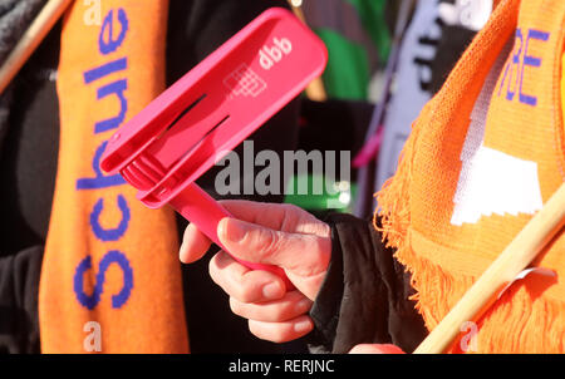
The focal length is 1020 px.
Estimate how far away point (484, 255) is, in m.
0.64
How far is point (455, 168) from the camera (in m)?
0.67
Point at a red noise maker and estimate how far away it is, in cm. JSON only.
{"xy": [214, 116], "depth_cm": 58.2}
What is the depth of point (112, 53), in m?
0.81
